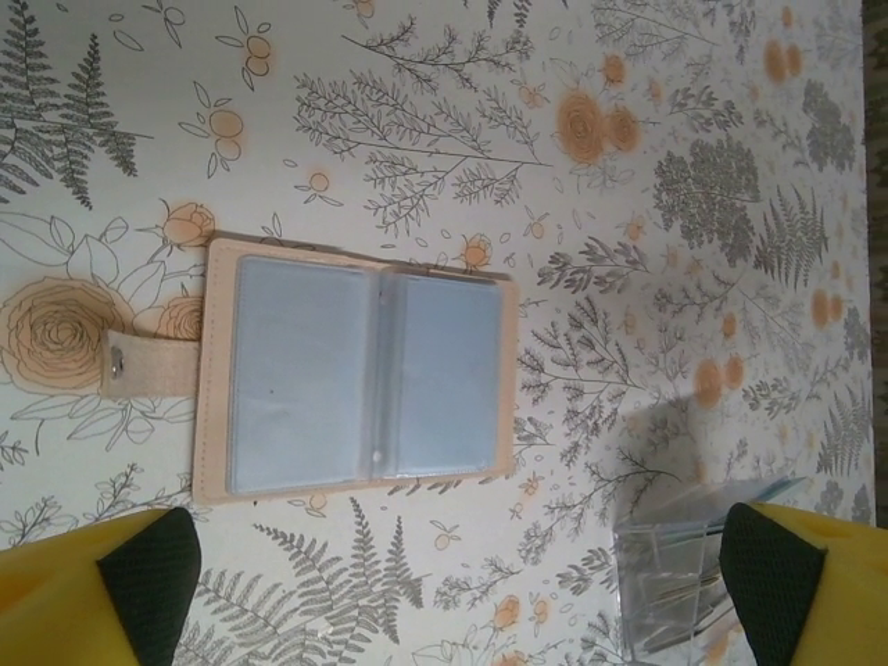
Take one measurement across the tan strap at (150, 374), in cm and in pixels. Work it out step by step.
Actual size ≈ 2.1 cm
Edges: (150, 339), (150, 397)
Size in pixels = 397 - 339 = 58 px
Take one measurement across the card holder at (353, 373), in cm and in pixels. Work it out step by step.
Actual size ≈ 10.1 cm
Edges: (351, 487), (361, 260)
Size in pixels = √((361 - 351)² + (487 - 260)²) = 227 px
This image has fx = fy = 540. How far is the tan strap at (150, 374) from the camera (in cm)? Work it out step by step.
Distance from the camera = focal length × actual size / size in pixels = 540 × 2.1 / 58 = 19.6 cm
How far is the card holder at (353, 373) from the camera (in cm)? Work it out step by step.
Distance from the camera = focal length × actual size / size in pixels = 540 × 10.1 / 227 = 24.0 cm
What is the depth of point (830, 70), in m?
0.55
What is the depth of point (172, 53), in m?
0.20
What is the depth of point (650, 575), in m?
0.34
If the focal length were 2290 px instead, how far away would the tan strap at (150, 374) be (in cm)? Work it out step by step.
Distance from the camera = focal length × actual size / size in pixels = 2290 × 2.1 / 58 = 82.9 cm
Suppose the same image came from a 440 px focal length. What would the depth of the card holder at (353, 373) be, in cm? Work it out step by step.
Distance from the camera = focal length × actual size / size in pixels = 440 × 10.1 / 227 = 19.6 cm
